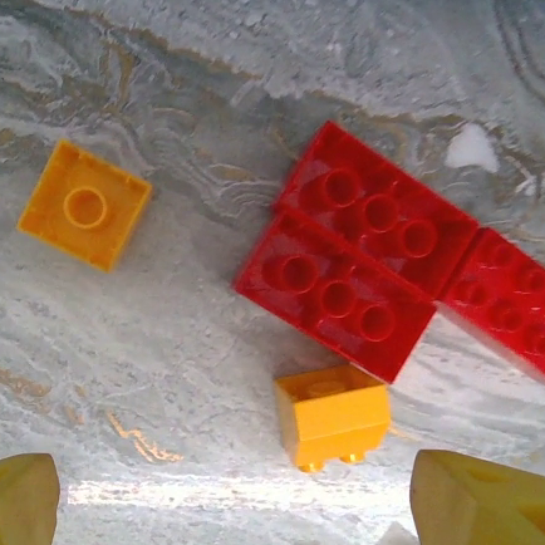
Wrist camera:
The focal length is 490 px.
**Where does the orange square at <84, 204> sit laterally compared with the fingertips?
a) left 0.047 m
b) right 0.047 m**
a

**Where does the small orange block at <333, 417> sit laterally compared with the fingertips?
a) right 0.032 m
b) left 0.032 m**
a

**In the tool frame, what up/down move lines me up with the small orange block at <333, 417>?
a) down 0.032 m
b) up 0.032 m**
a

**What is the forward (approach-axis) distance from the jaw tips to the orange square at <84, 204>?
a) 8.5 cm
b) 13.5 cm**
a

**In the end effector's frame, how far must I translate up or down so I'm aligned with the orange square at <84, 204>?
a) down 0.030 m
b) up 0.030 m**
b

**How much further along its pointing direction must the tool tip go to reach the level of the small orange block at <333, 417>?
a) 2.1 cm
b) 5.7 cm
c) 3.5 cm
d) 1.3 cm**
b

